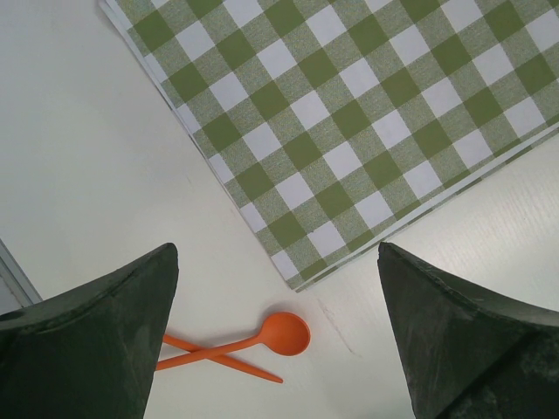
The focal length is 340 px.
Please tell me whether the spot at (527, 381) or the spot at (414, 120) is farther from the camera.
The spot at (414, 120)
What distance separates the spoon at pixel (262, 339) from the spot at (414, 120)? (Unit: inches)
9.1 inches
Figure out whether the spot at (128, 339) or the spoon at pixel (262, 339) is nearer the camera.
The spot at (128, 339)
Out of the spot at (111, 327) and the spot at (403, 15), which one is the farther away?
The spot at (403, 15)
